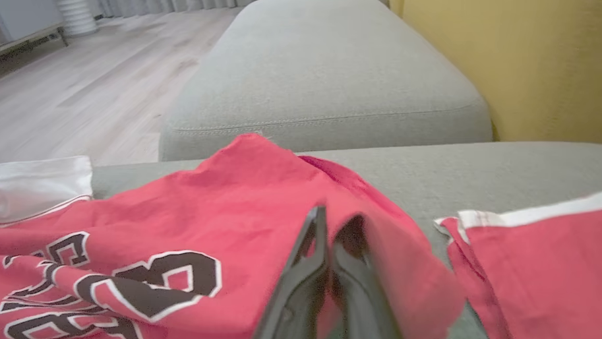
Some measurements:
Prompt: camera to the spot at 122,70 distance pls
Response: 193.7 centimeters.

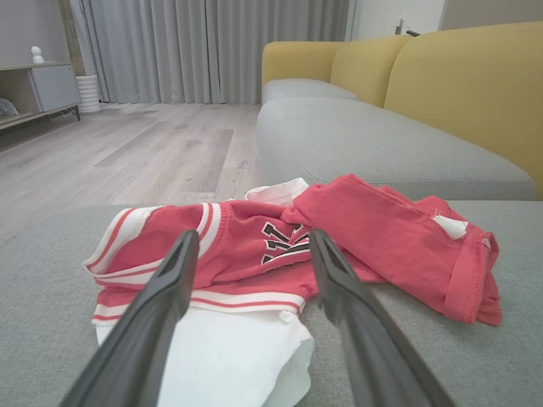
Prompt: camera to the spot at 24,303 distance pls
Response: 21.7 centimeters.

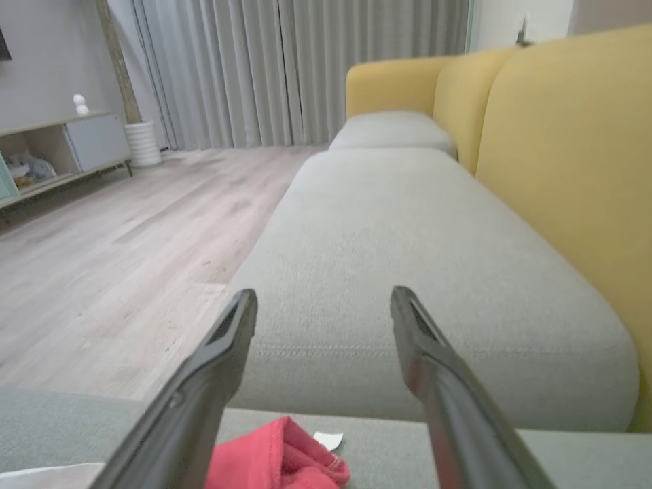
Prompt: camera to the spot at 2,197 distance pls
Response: 171.2 centimeters.

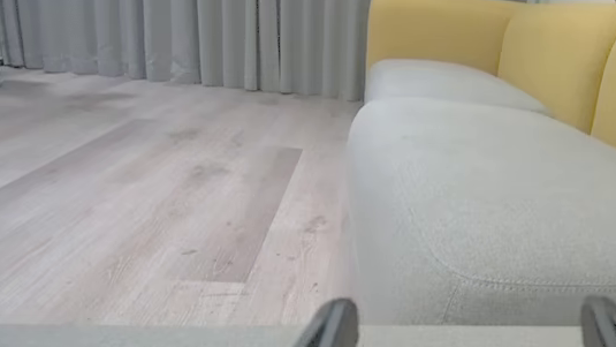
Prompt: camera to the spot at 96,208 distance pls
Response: 162.8 centimeters.

